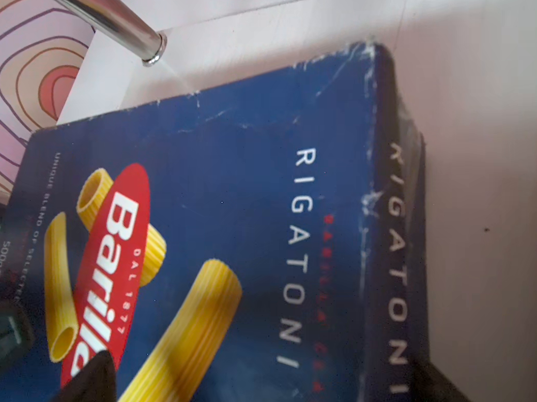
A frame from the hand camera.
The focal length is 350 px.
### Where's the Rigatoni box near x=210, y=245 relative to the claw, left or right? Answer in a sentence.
It's left for the Rigatoni box.

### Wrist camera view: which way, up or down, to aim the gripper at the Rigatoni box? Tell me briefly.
Up, as the camera sees it.

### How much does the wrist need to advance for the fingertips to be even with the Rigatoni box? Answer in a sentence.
That'd be 0.025 metres.

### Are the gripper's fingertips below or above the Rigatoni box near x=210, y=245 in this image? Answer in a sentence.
The gripper's fingertips appear below the Rigatoni box near x=210, y=245 in the image.

